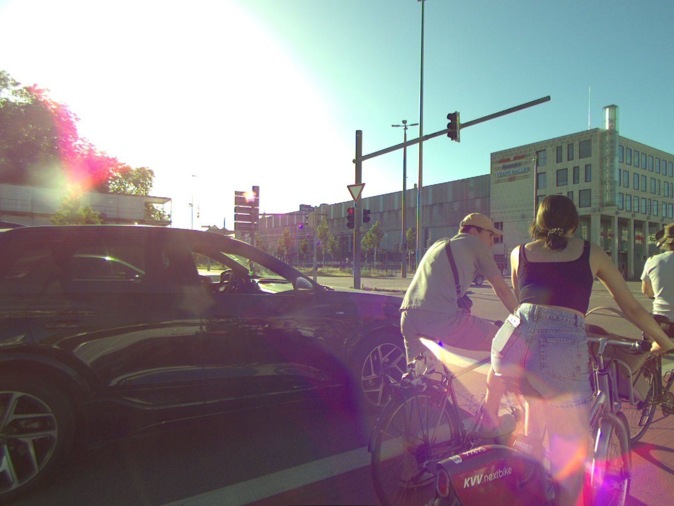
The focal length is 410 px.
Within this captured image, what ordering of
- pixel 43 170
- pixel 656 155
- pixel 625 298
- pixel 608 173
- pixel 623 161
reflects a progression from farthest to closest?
1. pixel 656 155
2. pixel 623 161
3. pixel 608 173
4. pixel 43 170
5. pixel 625 298

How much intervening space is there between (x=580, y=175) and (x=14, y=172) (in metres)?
73.0

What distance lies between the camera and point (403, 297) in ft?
8.42

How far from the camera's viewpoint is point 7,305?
2.58 meters

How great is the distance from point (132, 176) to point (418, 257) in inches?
2727

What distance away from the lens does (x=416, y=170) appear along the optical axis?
19794 mm

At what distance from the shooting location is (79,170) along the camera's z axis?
4889 centimetres

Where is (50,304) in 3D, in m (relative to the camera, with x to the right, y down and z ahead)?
(-1.71, 0.30, 2.48)

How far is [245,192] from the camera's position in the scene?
33.0 metres

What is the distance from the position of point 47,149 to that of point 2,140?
15.0ft

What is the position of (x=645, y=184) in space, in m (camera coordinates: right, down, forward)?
(51.22, -10.95, 68.94)

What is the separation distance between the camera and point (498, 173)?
7239cm

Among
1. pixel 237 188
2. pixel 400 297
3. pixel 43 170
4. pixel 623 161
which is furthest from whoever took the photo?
pixel 623 161

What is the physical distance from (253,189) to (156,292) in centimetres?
3120

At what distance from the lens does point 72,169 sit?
2169 inches

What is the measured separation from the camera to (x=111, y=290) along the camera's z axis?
2795 millimetres

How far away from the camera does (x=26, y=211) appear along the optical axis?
1591 inches

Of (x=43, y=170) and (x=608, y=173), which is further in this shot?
(x=608, y=173)

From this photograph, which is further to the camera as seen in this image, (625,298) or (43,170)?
(43,170)

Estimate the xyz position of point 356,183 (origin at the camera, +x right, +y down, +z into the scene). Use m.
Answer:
(0.77, -2.62, 16.24)

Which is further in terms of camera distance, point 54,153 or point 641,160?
point 641,160

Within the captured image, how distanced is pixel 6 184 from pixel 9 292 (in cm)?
4780

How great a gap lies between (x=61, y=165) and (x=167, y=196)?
16.4 meters
